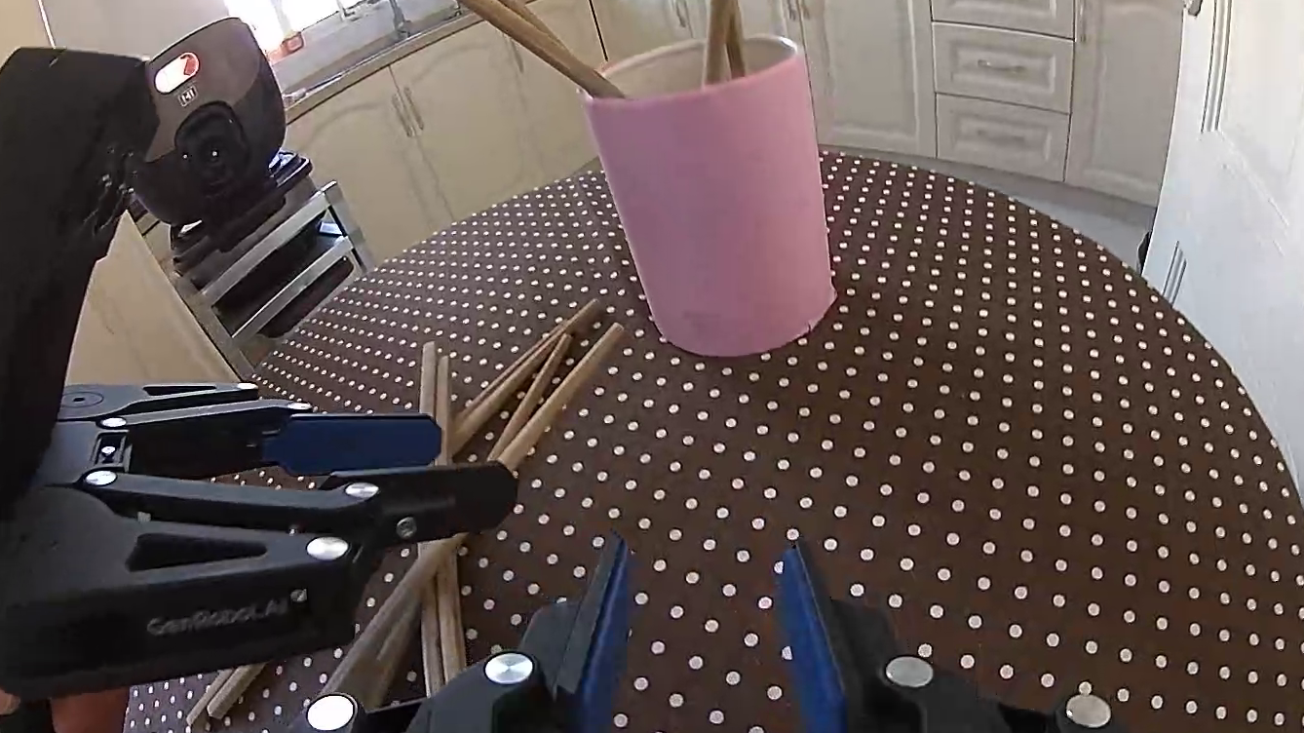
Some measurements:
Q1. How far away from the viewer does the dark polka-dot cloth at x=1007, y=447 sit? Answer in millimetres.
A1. I'd say 181 mm.

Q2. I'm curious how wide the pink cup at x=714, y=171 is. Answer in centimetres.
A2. Roughly 7.4 cm.

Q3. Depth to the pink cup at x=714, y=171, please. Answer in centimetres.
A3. The pink cup at x=714, y=171 sits about 18.0 cm away.

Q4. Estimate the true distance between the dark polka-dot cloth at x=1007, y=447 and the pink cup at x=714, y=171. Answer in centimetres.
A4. About 13.0 cm, straight-line.

